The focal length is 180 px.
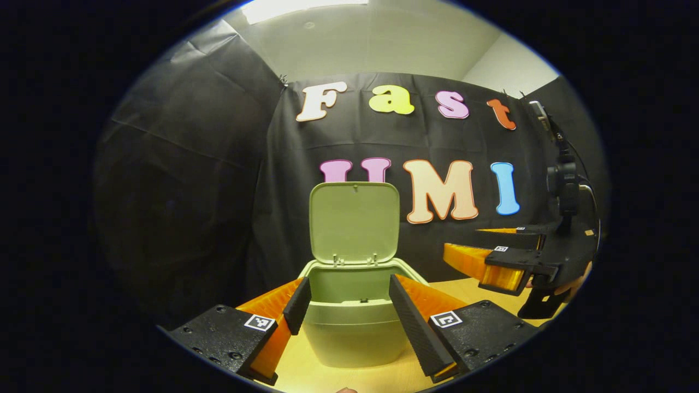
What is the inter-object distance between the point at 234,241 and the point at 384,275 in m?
0.612

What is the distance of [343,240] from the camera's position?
368 millimetres

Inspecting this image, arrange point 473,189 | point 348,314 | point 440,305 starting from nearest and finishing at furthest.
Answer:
point 440,305 → point 348,314 → point 473,189

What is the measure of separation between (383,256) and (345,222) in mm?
125

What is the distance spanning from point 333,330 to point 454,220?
27.02 inches

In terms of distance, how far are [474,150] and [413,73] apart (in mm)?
631

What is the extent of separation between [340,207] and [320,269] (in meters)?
0.164

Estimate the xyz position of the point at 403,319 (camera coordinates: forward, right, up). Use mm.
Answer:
(87, 37, -92)

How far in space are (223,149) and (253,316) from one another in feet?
2.190

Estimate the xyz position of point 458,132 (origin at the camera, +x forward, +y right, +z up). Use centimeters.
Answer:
(67.3, 53.6, 36.8)

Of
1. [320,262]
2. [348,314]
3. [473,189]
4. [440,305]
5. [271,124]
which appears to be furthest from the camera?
[271,124]

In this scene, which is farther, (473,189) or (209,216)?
(473,189)

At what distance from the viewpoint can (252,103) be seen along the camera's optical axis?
0.610 meters

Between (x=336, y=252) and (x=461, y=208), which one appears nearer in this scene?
(x=336, y=252)

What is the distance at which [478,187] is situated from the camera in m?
0.644

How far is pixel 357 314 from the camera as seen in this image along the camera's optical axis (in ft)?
0.626

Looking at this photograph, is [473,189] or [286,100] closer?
[473,189]

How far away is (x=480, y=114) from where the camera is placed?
0.642 m

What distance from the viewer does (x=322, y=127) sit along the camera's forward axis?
79.3 centimetres

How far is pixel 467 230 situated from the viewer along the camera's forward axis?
648 mm

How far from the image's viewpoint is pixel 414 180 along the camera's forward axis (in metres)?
0.698

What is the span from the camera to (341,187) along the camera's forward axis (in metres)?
0.357

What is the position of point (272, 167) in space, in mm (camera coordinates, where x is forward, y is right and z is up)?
(829, -395, 188)
